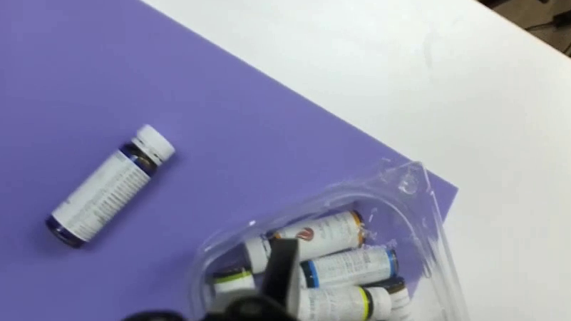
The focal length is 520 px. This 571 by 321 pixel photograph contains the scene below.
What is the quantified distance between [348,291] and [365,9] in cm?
19.3

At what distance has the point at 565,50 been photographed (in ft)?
4.317

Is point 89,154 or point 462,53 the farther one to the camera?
point 462,53

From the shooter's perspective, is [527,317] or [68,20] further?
[527,317]

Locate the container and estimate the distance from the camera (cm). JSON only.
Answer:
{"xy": [446, 297], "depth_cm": 37.7}

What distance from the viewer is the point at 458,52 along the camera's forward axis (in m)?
0.385

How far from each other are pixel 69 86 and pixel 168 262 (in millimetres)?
117

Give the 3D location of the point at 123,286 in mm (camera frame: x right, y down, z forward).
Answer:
(-97, 76, 324)

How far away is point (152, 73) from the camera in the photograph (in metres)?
0.332

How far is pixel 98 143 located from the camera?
12.72 inches

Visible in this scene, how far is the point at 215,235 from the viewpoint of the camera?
338mm

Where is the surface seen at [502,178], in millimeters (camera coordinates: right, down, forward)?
(169, 14, 392)

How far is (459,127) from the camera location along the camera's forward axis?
0.384m

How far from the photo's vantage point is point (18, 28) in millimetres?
315

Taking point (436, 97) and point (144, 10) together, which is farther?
point (436, 97)

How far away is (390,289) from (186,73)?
0.190 meters

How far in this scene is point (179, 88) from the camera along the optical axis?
0.335m

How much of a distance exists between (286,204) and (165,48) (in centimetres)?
12.2
